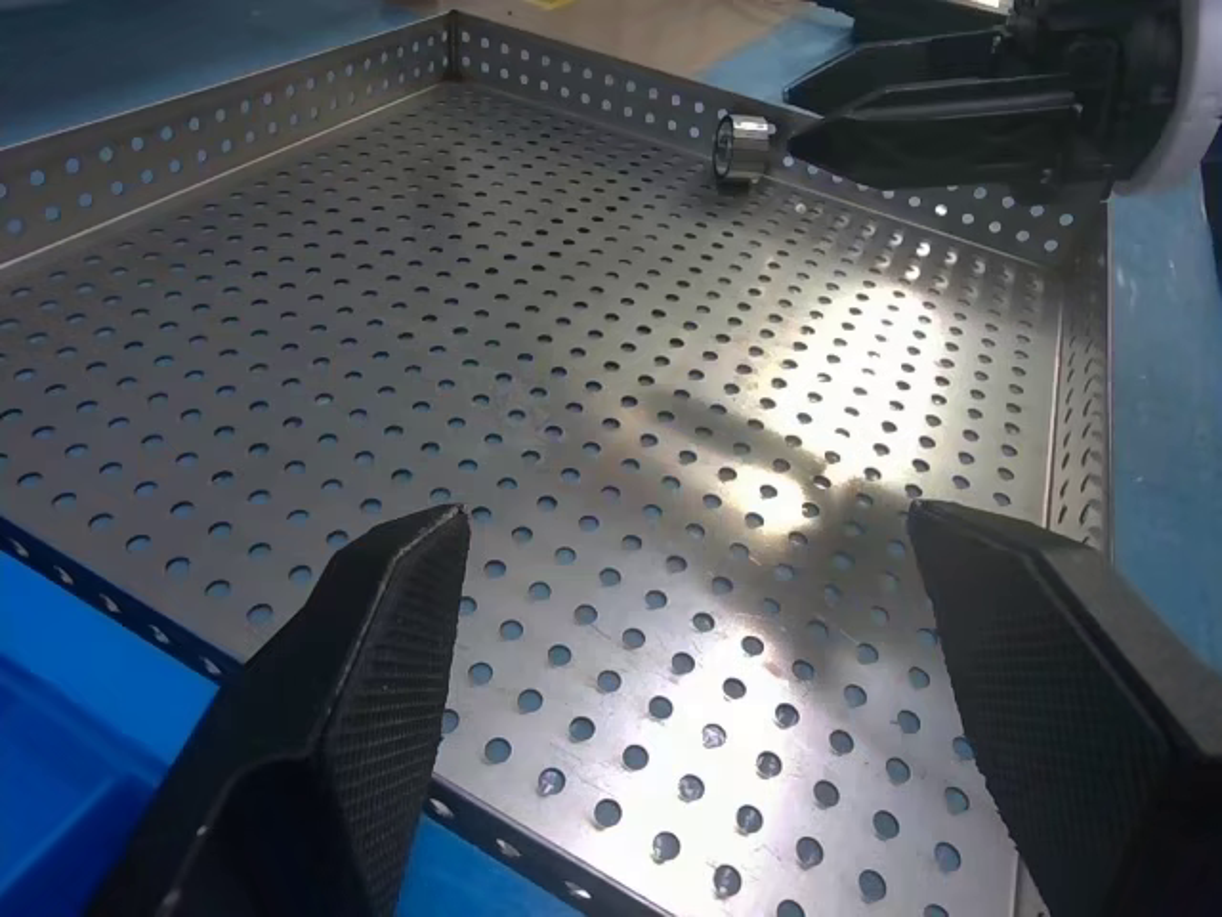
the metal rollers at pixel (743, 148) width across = 34 millimetres
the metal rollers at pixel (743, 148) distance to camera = 405 millimetres
